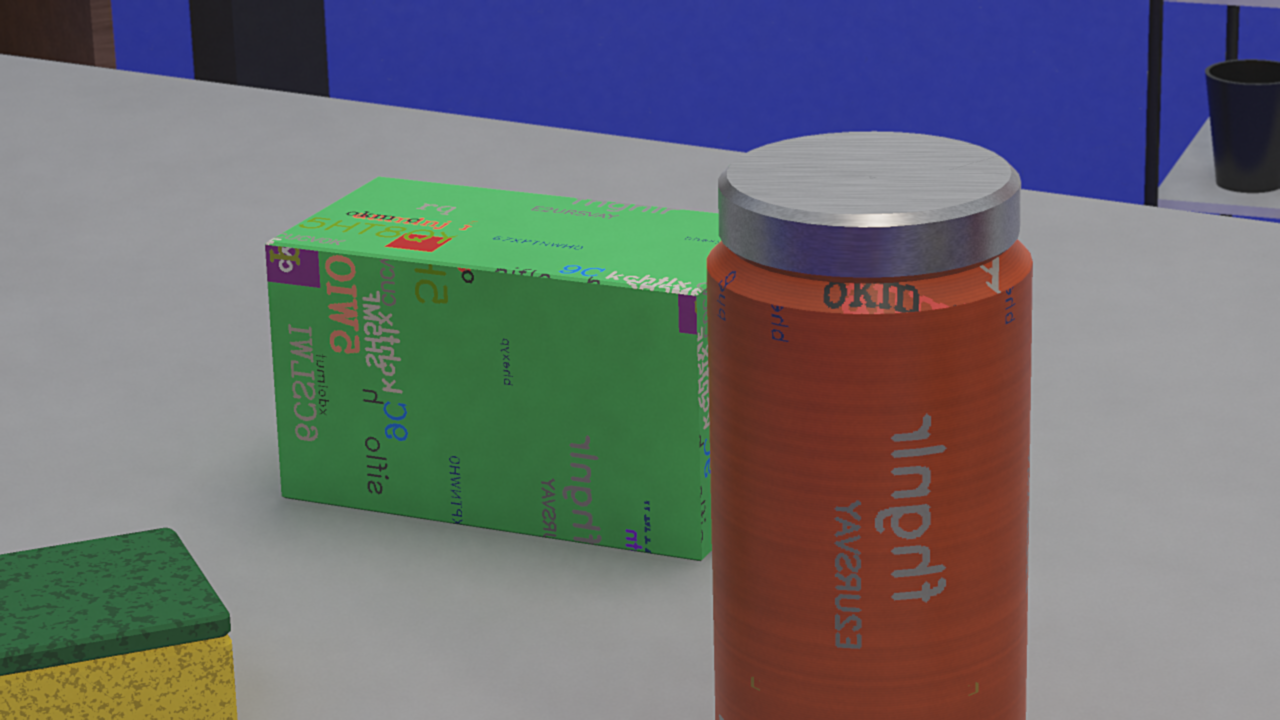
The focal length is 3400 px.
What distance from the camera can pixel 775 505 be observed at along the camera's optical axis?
724 millimetres

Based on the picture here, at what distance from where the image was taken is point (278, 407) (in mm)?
953

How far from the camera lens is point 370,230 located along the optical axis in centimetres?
94.4

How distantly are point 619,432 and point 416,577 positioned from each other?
6.7cm

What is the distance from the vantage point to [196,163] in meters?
1.28

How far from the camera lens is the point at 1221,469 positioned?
0.97m

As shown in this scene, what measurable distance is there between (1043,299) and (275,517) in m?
0.29

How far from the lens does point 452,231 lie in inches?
37.06

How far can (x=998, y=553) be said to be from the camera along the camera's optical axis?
73.3 centimetres

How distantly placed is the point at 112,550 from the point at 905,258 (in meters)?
0.25

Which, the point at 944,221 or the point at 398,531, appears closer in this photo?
the point at 944,221

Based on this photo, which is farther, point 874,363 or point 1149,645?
point 1149,645

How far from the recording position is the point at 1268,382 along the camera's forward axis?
1031 millimetres

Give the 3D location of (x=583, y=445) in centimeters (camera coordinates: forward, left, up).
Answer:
(91.6, 1.5, -2.3)

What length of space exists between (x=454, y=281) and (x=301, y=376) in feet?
0.20

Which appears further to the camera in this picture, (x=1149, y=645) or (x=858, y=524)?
(x=1149, y=645)

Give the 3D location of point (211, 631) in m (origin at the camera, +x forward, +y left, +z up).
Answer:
(0.811, 0.102, -0.065)
